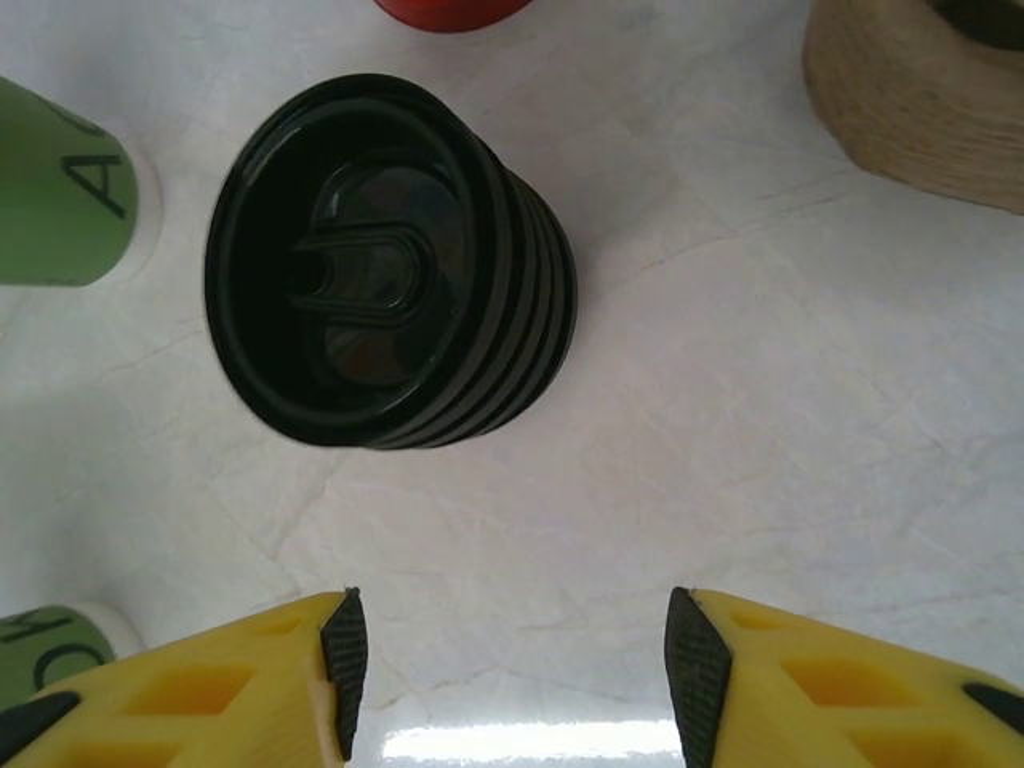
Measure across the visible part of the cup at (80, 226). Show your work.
Real size ≈ 6.1 cm
Endpoints: (80, 119), (80, 285)
Size in the image = 285 - 119 = 166 px
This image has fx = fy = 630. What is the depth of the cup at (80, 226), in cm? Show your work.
Distance from the camera = focal length * real size / size in the image = 630 * 6.1 / 166 = 23.2 cm
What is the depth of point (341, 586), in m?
0.235
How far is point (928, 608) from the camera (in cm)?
17.7
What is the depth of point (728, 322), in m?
0.191
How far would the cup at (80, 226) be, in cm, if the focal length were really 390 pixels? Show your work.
Distance from the camera = focal length * real size / size in the image = 390 * 6.1 / 166 = 14.3 cm
